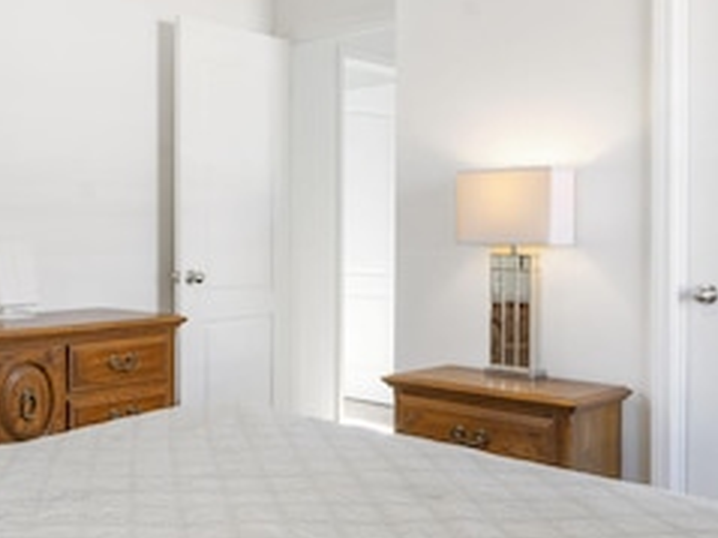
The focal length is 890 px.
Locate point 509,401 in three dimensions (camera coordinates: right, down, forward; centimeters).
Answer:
(45, 42, 309)

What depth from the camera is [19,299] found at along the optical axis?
3.29 metres

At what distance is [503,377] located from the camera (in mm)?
3375

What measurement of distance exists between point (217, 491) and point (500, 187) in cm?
200

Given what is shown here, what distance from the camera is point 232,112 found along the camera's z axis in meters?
4.22

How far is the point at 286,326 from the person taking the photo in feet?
15.3

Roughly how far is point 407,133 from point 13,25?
1.70 m

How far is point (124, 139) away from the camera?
12.7 ft

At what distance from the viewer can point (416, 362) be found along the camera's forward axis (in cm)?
382

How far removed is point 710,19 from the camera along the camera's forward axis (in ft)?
10.5

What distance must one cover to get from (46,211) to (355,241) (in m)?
3.05

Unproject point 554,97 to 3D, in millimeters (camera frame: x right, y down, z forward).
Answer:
(681, -639, 3486)

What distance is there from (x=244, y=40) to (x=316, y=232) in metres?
1.12

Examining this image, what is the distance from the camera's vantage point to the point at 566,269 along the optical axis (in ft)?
11.4

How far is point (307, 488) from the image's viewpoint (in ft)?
5.35

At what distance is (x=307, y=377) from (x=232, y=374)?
24.5 inches

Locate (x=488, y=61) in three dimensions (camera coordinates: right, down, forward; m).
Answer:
(0.47, -0.82, 3.63)

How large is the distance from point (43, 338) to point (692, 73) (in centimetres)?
236
